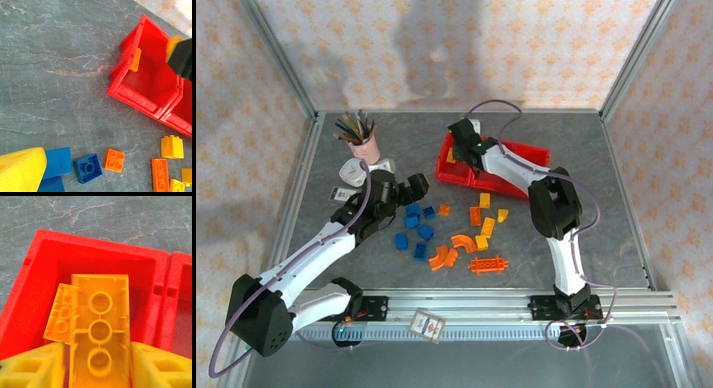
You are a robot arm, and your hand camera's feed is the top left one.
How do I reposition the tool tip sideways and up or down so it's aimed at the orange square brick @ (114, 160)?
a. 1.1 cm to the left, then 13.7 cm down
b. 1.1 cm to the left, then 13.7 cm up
a. 1.1 cm to the left, then 13.7 cm down
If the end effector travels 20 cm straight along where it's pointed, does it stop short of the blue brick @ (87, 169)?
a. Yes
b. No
b. No
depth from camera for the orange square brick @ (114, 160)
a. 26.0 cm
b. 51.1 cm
a. 26.0 cm
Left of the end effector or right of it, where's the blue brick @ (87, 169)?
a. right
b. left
b. left
